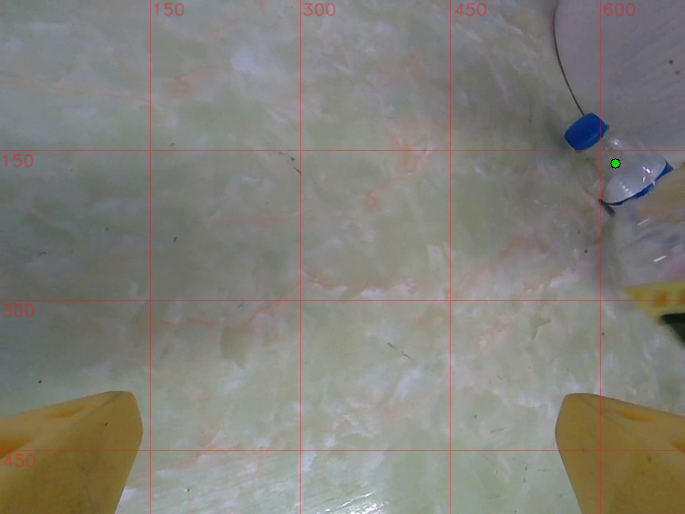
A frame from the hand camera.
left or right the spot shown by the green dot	Right.
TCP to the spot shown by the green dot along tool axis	30.6 cm.
